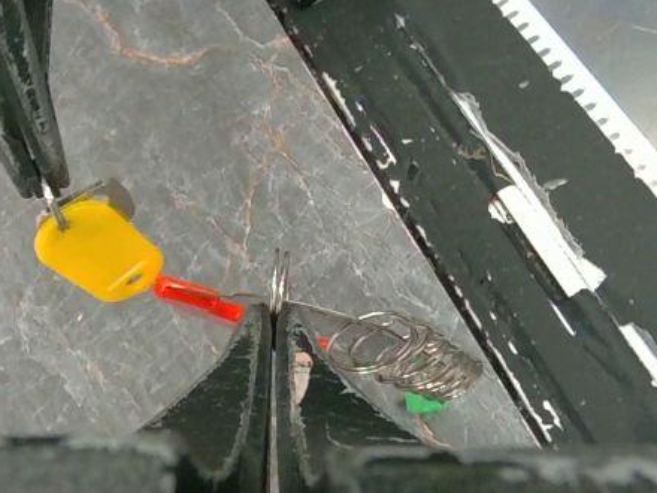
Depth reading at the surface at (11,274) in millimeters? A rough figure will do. 469mm.
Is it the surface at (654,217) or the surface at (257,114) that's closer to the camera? The surface at (654,217).
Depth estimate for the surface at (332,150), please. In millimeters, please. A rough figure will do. 412mm.
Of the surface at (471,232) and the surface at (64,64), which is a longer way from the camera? The surface at (64,64).
